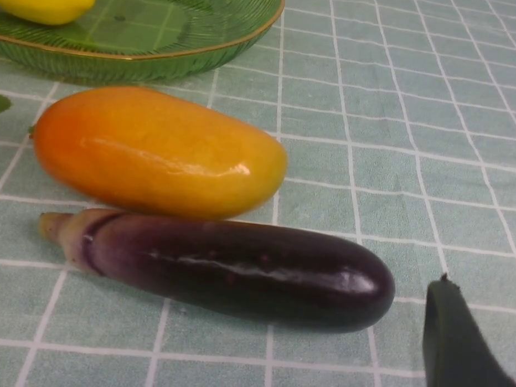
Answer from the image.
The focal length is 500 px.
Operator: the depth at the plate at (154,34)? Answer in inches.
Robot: 15.4 inches
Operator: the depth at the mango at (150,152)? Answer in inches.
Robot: 8.9 inches
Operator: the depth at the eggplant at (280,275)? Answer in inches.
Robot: 7.8 inches
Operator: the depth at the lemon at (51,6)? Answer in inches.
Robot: 13.7 inches
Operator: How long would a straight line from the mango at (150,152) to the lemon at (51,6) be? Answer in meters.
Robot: 0.195 meters
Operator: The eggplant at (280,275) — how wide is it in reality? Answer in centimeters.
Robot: 3.7 centimeters
